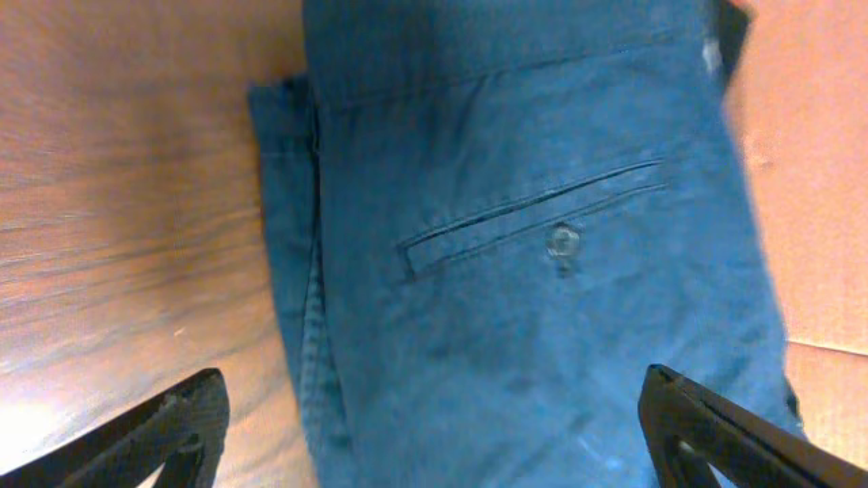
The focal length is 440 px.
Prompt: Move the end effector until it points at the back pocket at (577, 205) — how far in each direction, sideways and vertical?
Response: Right by 69 millimetres, up by 0 millimetres.

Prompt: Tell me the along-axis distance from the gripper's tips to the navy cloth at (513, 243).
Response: Around 106 millimetres.

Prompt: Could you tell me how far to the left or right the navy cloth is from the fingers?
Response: Right by 36 millimetres.

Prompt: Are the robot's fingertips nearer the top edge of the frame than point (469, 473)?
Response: Yes.

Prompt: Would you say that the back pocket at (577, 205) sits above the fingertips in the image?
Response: Yes.

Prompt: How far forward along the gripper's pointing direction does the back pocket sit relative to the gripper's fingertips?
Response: Around 126 millimetres.

